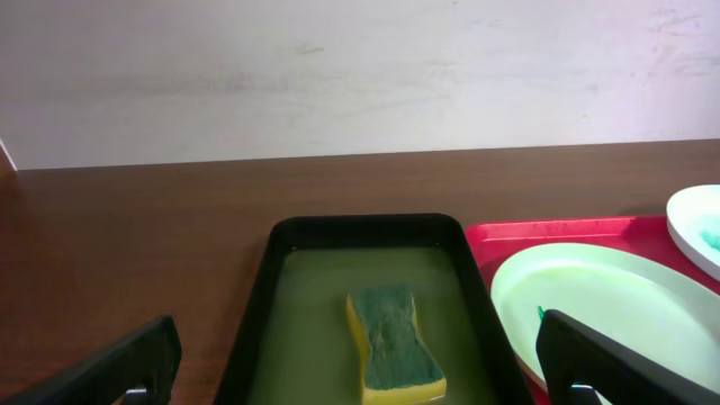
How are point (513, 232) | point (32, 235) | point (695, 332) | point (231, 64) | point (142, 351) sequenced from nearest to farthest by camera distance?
1. point (142, 351)
2. point (695, 332)
3. point (513, 232)
4. point (32, 235)
5. point (231, 64)

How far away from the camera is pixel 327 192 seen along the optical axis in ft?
1.68

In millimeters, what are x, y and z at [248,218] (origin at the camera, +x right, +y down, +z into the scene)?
(-141, 20, 457)

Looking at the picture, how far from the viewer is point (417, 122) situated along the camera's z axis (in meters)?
0.61

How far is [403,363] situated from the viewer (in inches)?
9.72

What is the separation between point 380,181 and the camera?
539mm

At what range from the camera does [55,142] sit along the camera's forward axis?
1.964 ft

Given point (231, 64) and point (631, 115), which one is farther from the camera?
point (631, 115)

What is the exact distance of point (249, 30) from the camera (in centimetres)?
53.0

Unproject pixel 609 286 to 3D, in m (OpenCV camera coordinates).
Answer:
(0.226, 0.076, 0.330)

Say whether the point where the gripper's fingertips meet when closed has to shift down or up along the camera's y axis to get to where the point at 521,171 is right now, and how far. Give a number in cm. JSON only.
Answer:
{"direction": "up", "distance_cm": 8.1}

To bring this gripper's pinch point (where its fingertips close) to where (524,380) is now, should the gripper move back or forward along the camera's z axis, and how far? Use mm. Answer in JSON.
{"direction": "forward", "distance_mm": 125}

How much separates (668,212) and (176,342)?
46.6 cm

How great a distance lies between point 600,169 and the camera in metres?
0.55

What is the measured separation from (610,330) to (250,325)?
28.2 centimetres

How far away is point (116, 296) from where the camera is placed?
342mm

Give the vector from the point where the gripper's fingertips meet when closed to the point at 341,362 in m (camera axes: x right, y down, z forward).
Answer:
(-0.014, 0.084, 0.174)

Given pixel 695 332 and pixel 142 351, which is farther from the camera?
pixel 695 332

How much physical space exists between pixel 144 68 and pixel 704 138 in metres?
0.94

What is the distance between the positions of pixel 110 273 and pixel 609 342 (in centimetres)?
43.0

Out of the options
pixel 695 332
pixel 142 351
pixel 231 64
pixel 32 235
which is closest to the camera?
pixel 142 351

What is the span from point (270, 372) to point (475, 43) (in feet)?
1.71

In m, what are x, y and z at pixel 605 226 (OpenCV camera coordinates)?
(0.272, 0.026, 0.403)

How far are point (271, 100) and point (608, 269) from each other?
1.637 feet

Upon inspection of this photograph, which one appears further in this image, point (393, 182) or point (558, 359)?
point (393, 182)

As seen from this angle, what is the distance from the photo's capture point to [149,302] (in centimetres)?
33.4

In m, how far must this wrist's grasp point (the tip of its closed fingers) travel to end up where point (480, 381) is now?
0.20
